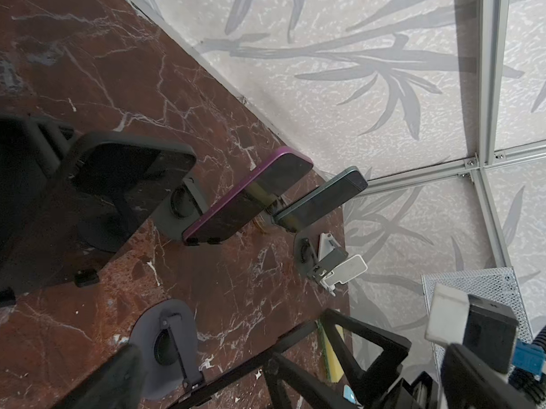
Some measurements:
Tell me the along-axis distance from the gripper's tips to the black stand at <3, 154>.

0.15 metres

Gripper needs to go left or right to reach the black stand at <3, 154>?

left

